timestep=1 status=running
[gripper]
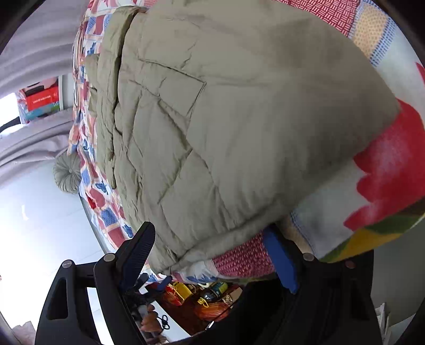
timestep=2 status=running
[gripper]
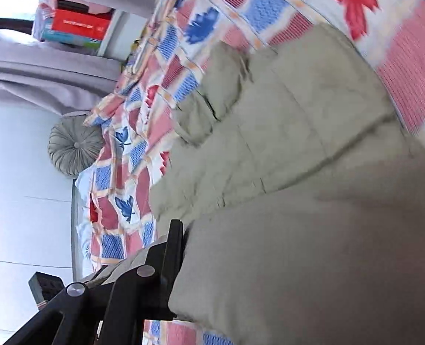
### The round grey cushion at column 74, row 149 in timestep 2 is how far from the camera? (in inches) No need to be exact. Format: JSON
{"value_in": 42}

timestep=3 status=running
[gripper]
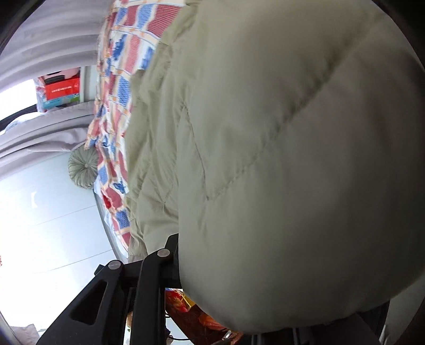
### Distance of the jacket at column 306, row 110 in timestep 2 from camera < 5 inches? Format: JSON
{"value": false}

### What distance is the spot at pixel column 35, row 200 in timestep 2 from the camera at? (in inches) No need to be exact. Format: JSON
{"value_in": 36}

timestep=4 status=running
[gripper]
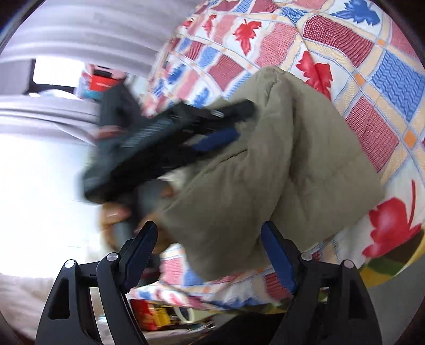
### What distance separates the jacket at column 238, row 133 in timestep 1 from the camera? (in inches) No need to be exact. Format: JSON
{"value_in": 3}

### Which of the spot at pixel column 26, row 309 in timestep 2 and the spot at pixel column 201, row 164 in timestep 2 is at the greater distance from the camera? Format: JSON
{"value": "spot at pixel column 26, row 309 in timestep 2"}

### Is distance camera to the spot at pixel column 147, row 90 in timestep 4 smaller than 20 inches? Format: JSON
{"value": false}

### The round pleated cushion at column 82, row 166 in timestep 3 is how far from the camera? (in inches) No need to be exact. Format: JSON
{"value_in": 39}

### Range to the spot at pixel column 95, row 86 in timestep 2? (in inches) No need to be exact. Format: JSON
{"value_in": 43}

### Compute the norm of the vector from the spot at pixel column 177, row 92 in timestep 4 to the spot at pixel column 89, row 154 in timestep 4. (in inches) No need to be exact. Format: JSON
{"value_in": 42}

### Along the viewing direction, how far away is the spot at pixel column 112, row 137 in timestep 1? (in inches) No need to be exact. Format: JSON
{"value_in": 13}

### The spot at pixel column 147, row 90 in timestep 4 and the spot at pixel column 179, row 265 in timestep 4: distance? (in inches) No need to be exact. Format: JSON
{"value_in": 36}

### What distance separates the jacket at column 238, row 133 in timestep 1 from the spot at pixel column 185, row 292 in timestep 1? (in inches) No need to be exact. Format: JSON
{"value_in": 53}

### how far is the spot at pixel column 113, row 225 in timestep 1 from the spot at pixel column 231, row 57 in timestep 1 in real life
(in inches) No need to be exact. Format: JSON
{"value_in": 36}

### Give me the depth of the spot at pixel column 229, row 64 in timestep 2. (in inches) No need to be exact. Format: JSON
{"value_in": 14}

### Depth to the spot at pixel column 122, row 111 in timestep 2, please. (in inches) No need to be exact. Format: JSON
{"value_in": 34}

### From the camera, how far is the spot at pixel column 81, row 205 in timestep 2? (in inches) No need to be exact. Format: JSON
{"value_in": 41}

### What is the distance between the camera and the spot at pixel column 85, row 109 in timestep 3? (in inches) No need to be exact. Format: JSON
{"value_in": 36}

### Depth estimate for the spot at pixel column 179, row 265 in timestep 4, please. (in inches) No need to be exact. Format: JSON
{"value_in": 17}

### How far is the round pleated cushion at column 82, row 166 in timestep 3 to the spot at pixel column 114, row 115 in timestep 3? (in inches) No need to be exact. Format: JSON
{"value_in": 29}

